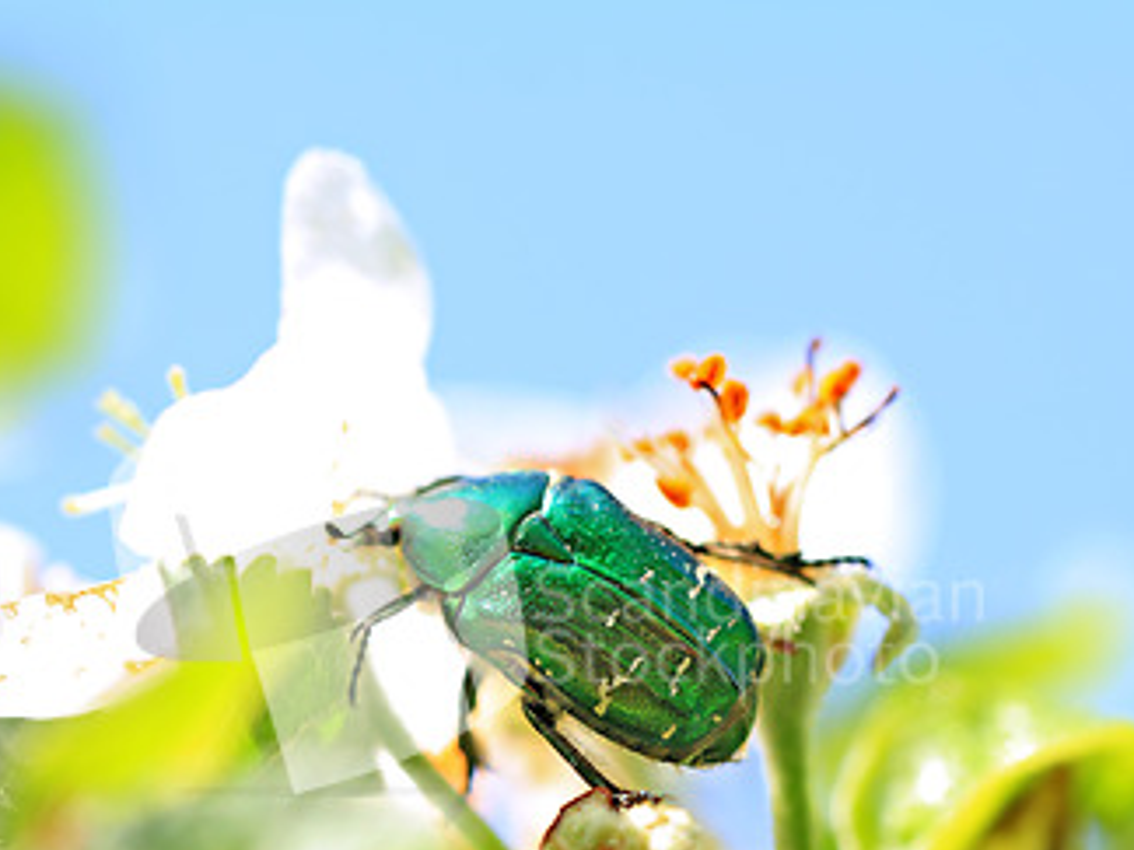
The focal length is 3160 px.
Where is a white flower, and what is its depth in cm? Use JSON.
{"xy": [253, 473], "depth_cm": 12.5}
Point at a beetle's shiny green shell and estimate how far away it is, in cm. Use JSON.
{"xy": [589, 610], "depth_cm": 13.2}
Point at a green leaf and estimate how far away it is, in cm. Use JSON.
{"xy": [978, 795], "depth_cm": 13.4}
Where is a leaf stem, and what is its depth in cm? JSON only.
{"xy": [442, 792], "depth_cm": 11.9}
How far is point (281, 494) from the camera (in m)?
0.126
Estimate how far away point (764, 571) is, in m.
0.137
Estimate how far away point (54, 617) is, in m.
0.119
